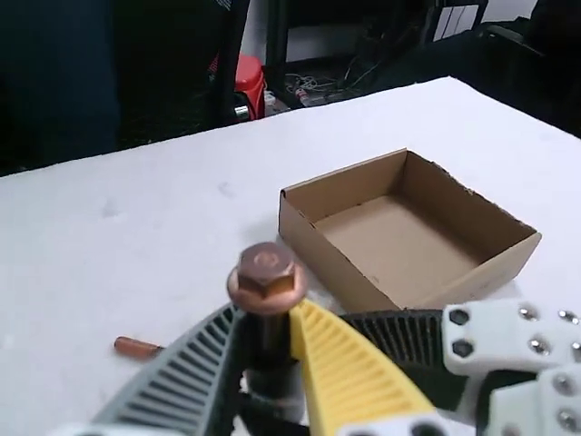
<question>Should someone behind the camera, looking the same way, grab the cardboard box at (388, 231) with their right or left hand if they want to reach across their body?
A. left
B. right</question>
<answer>A</answer>
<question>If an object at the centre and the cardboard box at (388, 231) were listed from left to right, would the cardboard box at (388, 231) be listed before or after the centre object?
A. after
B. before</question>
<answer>A</answer>
